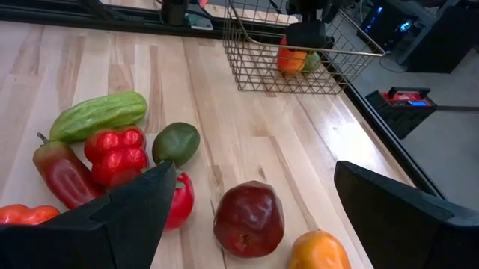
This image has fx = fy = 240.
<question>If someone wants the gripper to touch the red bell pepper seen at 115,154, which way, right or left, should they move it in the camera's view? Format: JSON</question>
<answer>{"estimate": "left"}</answer>
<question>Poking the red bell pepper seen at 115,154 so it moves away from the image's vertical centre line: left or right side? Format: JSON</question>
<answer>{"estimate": "right"}</answer>
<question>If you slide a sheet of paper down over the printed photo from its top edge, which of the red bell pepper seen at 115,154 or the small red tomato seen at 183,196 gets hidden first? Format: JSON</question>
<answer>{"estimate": "the red bell pepper"}</answer>
